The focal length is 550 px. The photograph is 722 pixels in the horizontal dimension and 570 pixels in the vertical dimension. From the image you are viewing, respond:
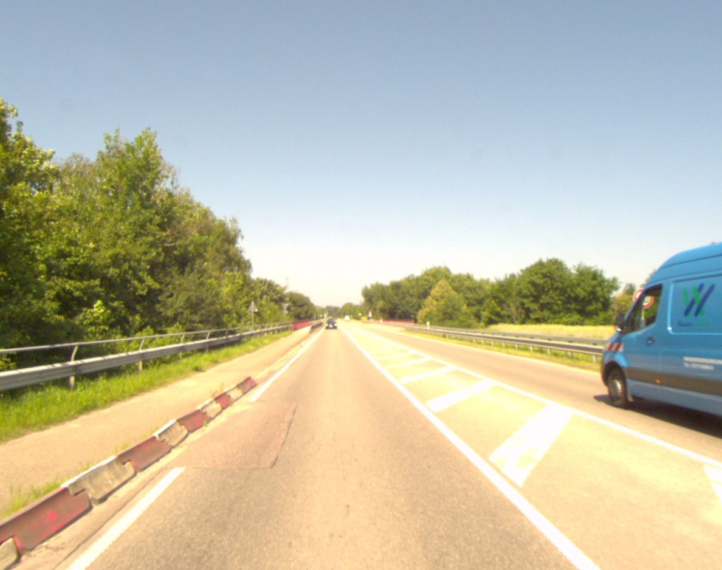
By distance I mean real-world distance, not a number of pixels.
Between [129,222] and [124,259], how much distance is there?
5.16 m

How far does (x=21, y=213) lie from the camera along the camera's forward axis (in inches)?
445

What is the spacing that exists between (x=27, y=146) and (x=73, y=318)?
7.34 meters

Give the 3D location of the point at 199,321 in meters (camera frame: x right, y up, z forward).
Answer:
(-7.11, -1.61, 23.37)

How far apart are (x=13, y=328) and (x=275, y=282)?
186 ft

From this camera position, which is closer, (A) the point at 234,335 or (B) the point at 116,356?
(B) the point at 116,356

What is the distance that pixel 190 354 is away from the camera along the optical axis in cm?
2090

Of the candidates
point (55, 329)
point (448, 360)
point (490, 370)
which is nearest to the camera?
point (490, 370)

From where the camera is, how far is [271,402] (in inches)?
436

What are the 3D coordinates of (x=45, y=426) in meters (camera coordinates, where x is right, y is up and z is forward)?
(-4.92, -2.18, 8.13)

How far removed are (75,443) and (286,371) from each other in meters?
10.6

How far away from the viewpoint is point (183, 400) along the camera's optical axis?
1132cm

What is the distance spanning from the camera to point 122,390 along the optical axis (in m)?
11.2

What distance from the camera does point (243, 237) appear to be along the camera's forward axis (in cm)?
4674

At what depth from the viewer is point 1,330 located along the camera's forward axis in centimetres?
1073

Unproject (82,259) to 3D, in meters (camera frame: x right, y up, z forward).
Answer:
(-8.21, 0.73, 15.72)

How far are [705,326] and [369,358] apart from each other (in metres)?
5.33

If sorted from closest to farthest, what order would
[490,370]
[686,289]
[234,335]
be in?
[686,289]
[490,370]
[234,335]

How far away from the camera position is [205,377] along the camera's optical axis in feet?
51.9

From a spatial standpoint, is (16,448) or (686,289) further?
(686,289)

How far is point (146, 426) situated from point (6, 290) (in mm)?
5310

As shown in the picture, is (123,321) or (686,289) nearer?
(686,289)

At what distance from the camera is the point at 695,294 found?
301 inches
